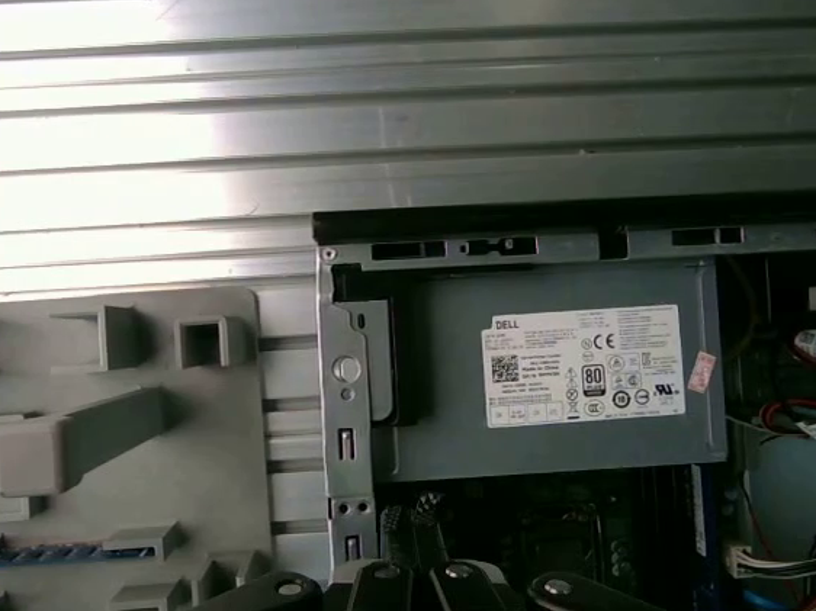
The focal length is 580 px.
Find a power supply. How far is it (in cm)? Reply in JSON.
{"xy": [551, 388], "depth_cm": 21.9}
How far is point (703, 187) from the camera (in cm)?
38.0
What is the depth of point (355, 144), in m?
0.378
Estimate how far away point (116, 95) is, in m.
0.377
